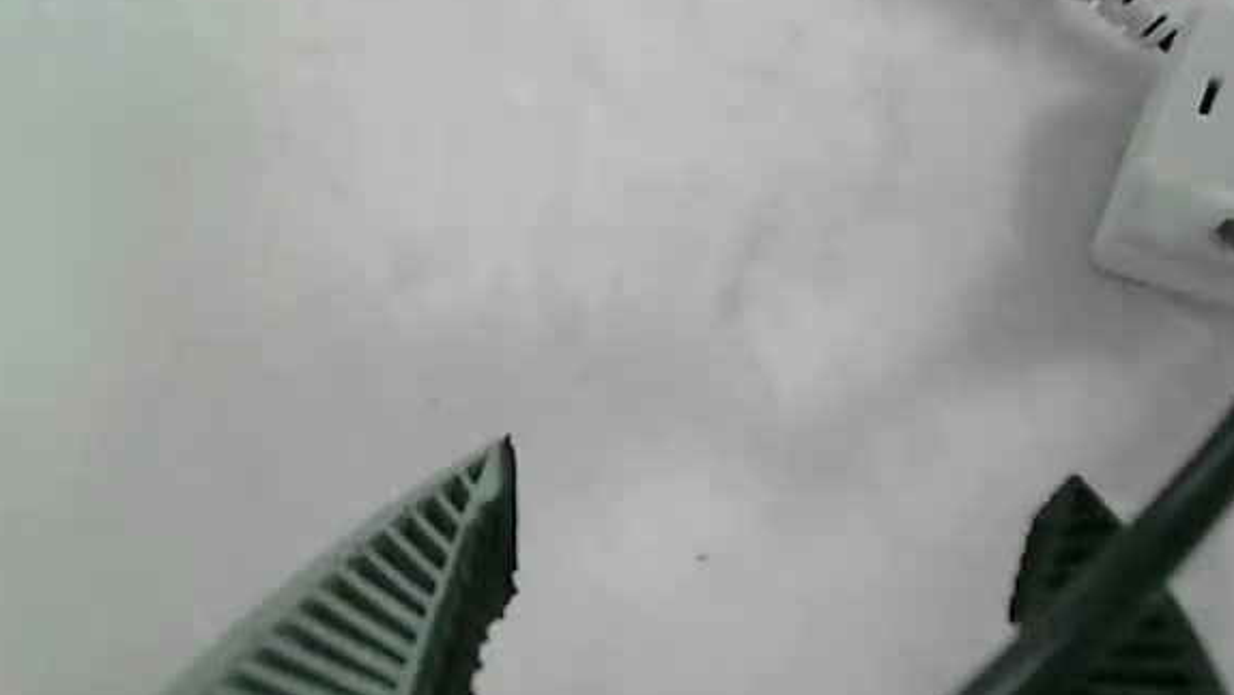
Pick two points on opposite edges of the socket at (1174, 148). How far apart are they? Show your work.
True span ~ 4.6 cm
Opposite edges: (1174, 35), (1174, 291)
Span in pixels = 291 - 35 = 256 px
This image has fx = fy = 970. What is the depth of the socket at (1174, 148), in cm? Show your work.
Distance = focal length * true span / span in pixels = 970 * 4.6 / 256 = 17.4 cm
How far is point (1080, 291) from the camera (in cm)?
18.5
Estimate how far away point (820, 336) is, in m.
0.19
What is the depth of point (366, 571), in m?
0.10
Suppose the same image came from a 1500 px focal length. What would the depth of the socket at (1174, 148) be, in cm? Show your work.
Distance = focal length * true span / span in pixels = 1500 * 4.6 / 256 = 27.0 cm
